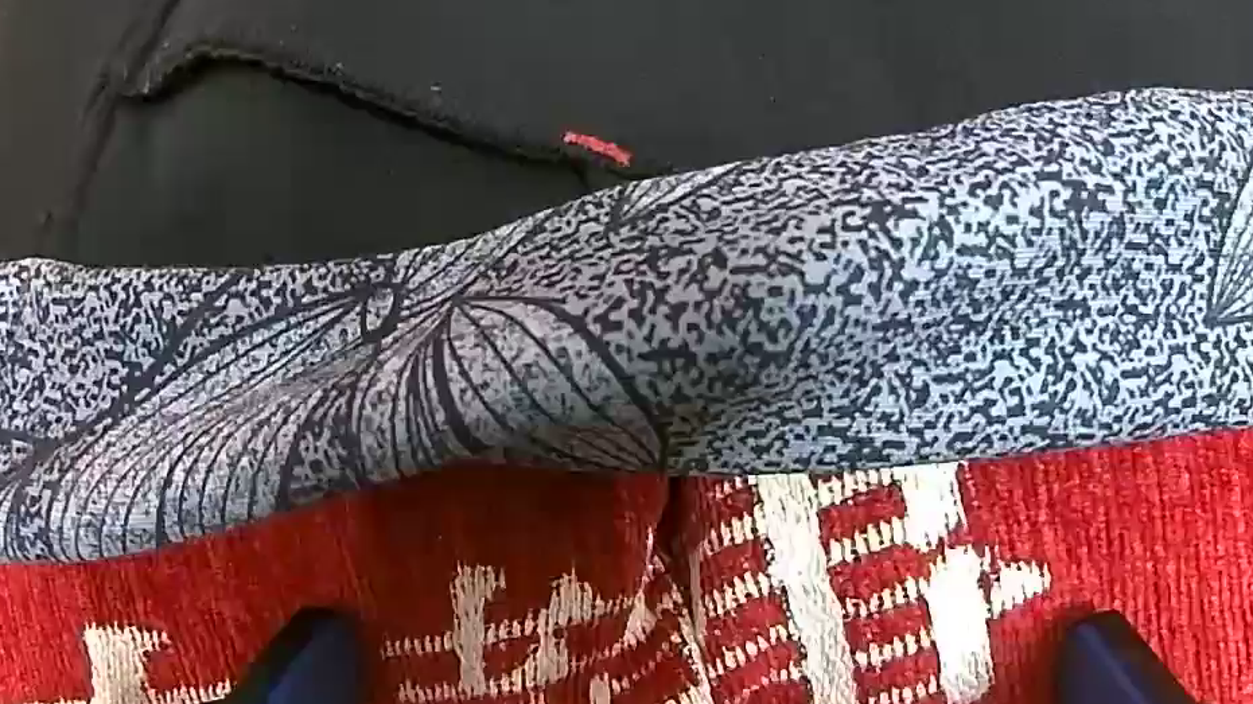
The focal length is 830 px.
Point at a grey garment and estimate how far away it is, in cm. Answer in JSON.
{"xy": [1152, 261], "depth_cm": 7.4}
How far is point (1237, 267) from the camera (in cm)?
7.5
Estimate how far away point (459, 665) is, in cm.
10.1
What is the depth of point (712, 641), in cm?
10.0
